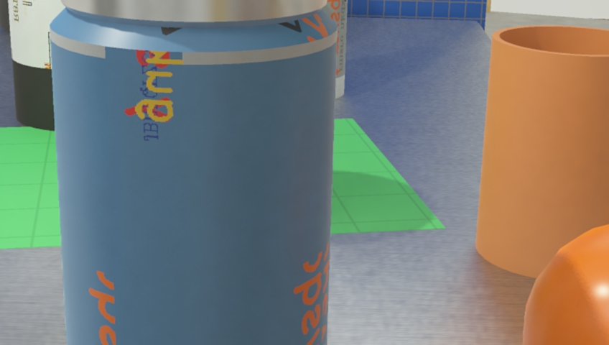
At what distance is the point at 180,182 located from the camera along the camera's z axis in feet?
0.890

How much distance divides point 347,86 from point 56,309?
0.415 metres

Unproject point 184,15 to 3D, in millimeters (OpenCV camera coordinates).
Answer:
(-30, -39, 261)

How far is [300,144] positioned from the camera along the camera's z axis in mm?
283

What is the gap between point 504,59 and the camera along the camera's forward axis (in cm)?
44.7

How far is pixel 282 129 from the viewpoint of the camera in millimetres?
276

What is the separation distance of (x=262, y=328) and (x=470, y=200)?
0.282 m

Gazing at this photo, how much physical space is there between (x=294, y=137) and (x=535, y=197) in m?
0.198

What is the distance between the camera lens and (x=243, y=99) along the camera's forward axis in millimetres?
268

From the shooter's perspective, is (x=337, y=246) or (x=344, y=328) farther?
(x=337, y=246)

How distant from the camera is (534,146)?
17.44 inches

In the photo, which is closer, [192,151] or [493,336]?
[192,151]

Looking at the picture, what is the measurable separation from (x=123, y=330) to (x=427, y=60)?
2.085ft

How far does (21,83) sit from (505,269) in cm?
34.6

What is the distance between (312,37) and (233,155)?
1.50 inches

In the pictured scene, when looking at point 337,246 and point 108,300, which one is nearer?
point 108,300

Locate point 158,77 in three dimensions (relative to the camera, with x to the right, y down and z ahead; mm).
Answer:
(-37, -24, 263)

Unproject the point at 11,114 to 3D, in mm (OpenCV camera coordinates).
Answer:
(-194, -38, 695)

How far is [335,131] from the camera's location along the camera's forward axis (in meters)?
0.674

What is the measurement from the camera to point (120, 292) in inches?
11.23

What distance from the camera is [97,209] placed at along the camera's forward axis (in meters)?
0.282

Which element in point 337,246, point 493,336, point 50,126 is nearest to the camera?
point 493,336

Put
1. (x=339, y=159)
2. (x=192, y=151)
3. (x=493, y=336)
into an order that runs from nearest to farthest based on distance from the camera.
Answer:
1. (x=192, y=151)
2. (x=493, y=336)
3. (x=339, y=159)
